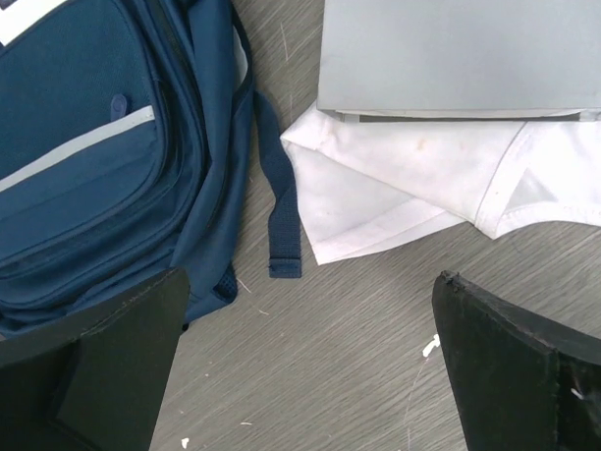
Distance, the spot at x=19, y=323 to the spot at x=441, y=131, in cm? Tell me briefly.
As the crow flies, the spot at x=19, y=323 to the spot at x=441, y=131 is 34.3 cm.
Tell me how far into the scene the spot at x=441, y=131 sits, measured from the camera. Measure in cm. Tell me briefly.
The camera sees the spot at x=441, y=131 at a depth of 26.6 cm.
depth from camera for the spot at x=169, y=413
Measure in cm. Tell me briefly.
The spot at x=169, y=413 is at a depth of 36.8 cm.
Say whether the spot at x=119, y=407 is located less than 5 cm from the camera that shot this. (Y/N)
N
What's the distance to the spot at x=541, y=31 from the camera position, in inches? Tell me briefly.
The estimated depth of the spot at x=541, y=31 from the camera is 8.4 in.
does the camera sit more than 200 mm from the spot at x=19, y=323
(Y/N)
Y
